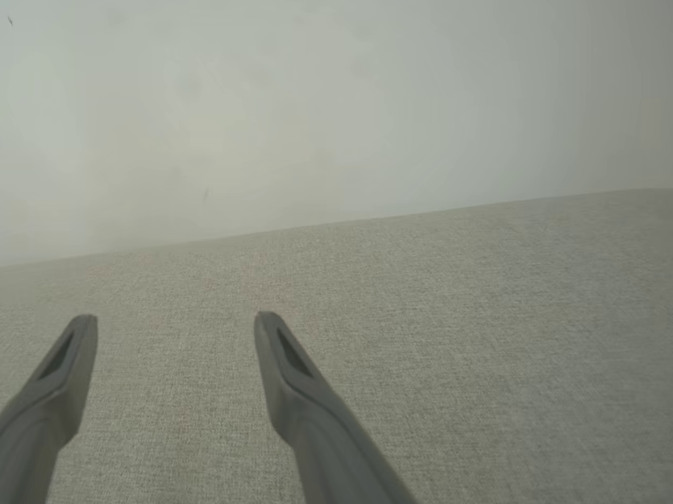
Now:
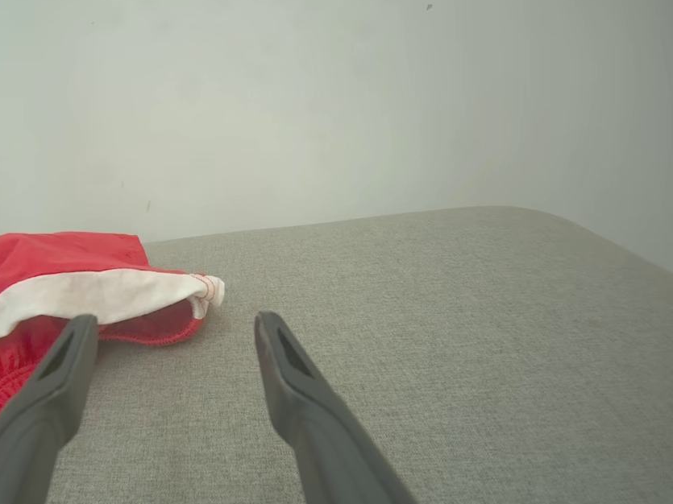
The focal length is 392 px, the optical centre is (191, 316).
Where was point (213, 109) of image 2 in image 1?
[284, 73]
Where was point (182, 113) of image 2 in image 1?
[247, 82]
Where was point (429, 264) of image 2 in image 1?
[615, 273]
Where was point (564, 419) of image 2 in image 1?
out of view
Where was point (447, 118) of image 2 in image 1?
[588, 73]
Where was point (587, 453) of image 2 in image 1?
out of view
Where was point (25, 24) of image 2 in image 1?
out of view
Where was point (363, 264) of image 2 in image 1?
[516, 272]
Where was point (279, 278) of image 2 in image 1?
[396, 292]
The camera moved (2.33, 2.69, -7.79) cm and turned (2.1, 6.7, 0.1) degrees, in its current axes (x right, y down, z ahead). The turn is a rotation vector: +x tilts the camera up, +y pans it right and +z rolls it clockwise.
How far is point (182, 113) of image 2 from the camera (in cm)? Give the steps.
Same point in image 1: (247, 82)
Lens distortion: small
With the camera's turn undone = (247, 82) rotated by (-2.1, -6.7, -0.1) degrees = (200, 103)
Disparity in x = 200 - 182 = 18 px
Pixels from centre = 200 - 191 = 9 px
Depth = (focal length * move right - pixels from centre * move ahead) / disparity = (392 * 2.33 - 9 * (-7.79)) / 18 = (913.36 - (-70.11)) / 18 = 983.47 / 18 = 54.6 cm
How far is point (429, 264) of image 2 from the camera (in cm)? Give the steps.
Same point in image 1: (615, 273)
Lens distortion: too large to triangulate
Depth by eye ≈ 32.6 cm
